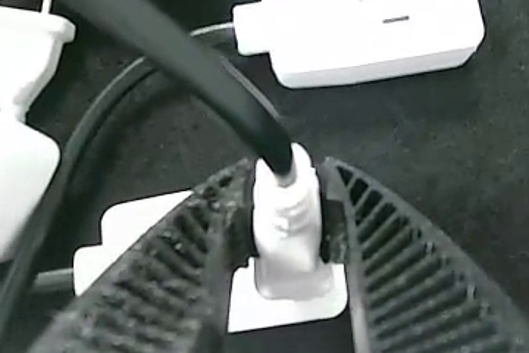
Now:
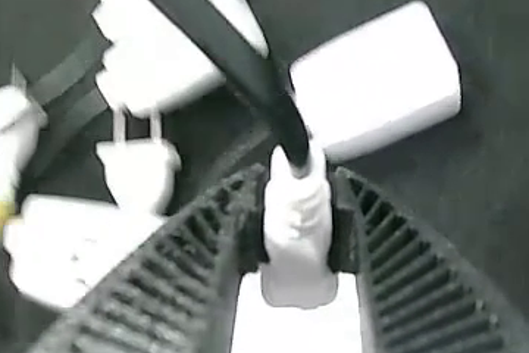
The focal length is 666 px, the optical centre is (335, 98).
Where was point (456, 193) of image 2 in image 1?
[432, 179]
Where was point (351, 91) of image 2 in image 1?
[338, 18]
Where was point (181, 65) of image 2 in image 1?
out of view
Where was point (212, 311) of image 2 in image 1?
on the gripper
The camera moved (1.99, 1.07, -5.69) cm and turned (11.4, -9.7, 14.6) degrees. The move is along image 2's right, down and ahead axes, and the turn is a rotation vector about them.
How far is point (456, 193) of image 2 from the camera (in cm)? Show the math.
Match in image 1: (432, 179)
Lens distortion: small
Without the rotation = (432, 179) rotated by (-11.4, 9.7, -14.6) degrees = (594, 279)
Parallax in x = 594 - 456 = 138 px
Pixels from centre = 594 - 335 = 259 px
Depth = (focal length * move right - pixels from centre * move ahead) / parallax = (666 * 1.99 - 259 * (-5.69)) / 138 = (1325.34 - (-1473.71)) / 138 = 2799.05 / 138 = 20.3 cm
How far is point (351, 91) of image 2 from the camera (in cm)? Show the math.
Match in image 1: (338, 18)
Lens distortion: small
Without the rotation = (338, 18) rotated by (-11.4, 9.7, -14.6) degrees = (447, 137)
Parallax in x = 447 - 351 = 96 px
Pixels from centre = 447 - 335 = 112 px
Depth = (focal length * move right - pixels from centre * move ahead) / parallax = (666 * 1.99 - 112 * (-5.69)) / 96 = (1325.34 - (-637.28)) / 96 = 1962.62 / 96 = 20.4 cm
